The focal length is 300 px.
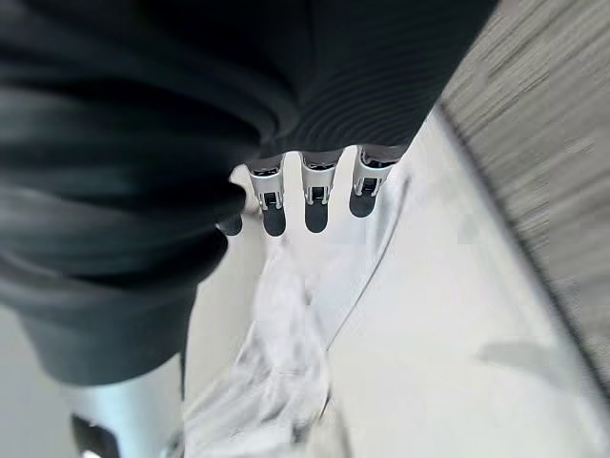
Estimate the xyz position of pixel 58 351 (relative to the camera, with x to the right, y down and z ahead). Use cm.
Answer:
(-4.6, 2.2, 6.0)

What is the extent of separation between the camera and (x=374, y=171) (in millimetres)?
149

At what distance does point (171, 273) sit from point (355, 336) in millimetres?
463

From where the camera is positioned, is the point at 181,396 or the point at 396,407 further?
the point at 396,407

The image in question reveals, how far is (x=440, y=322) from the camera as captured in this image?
0.365 m

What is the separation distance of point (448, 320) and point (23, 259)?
39.5 centimetres

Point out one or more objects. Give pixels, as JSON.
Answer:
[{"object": "cloth", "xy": [277, 372]}]

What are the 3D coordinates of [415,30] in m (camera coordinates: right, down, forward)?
(0.025, -0.044, 0.062)

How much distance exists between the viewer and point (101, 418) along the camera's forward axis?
66 millimetres

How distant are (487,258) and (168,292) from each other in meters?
0.382

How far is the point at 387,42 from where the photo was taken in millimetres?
63

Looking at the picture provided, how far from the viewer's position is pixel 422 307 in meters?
0.387

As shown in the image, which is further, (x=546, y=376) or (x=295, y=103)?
(x=546, y=376)

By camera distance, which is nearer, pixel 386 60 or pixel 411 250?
pixel 386 60

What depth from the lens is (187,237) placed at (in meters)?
0.065

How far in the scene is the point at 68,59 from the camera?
0.041 m

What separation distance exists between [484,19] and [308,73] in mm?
42

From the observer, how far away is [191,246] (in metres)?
0.067
